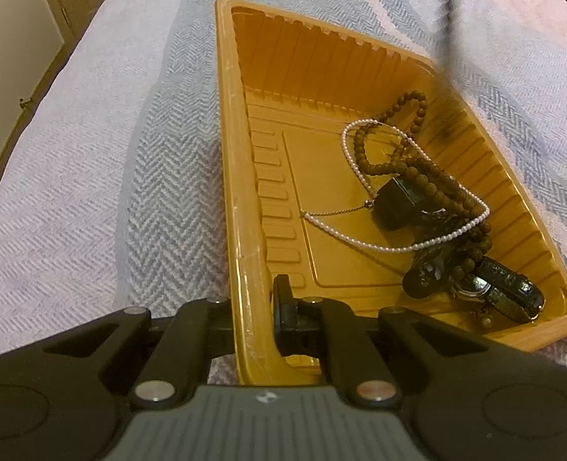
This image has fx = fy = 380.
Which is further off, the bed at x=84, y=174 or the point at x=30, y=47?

the point at x=30, y=47

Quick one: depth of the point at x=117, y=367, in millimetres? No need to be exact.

~68 mm

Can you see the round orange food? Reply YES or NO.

NO

